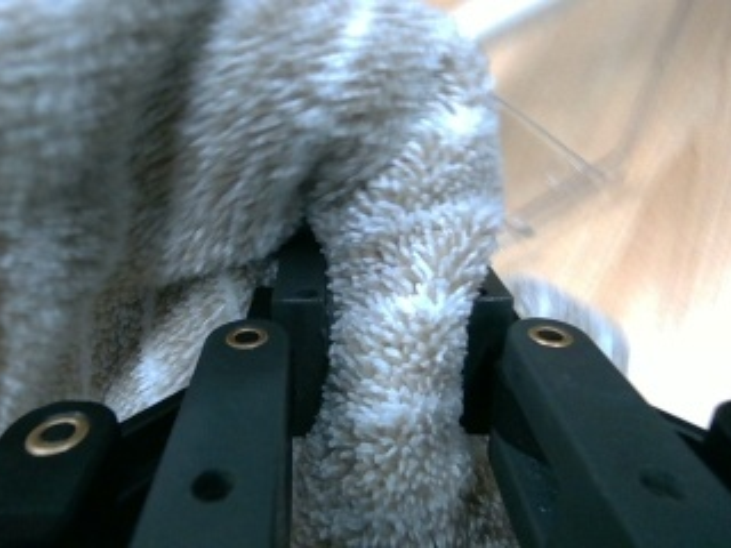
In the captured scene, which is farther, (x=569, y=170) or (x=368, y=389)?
(x=569, y=170)

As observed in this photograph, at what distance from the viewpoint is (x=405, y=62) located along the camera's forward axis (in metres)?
0.08

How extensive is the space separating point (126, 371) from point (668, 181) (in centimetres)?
21.6

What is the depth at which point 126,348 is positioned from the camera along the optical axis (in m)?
0.09

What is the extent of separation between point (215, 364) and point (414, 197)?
4.0 cm

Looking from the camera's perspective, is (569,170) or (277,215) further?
(569,170)

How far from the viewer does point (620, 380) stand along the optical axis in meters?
0.07

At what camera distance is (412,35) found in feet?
0.25

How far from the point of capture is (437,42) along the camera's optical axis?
78 millimetres

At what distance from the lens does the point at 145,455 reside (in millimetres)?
65

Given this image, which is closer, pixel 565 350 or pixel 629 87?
pixel 565 350

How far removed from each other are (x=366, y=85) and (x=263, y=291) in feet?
0.14

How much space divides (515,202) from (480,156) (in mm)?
146

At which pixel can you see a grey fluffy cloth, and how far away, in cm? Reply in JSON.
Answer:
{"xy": [389, 343], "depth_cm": 7.8}

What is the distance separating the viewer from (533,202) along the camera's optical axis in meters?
0.22

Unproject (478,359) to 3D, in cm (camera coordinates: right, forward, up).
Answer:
(1.9, 8.3, -1.4)

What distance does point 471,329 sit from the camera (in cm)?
8.2

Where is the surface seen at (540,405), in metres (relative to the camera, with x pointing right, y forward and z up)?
(0.023, 0.066, -0.017)
